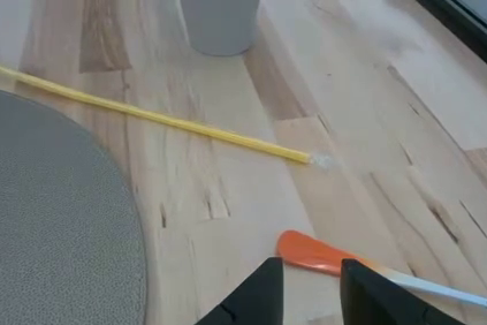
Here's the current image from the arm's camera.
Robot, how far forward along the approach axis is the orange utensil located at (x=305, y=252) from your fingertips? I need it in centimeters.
8.5
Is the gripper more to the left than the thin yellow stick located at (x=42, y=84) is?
No.
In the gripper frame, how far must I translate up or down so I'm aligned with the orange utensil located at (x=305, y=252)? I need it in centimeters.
down: 3.7
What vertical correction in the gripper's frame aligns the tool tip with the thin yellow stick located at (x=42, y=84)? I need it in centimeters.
up: 4.5
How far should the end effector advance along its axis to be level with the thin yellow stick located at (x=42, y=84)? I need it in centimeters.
18.9
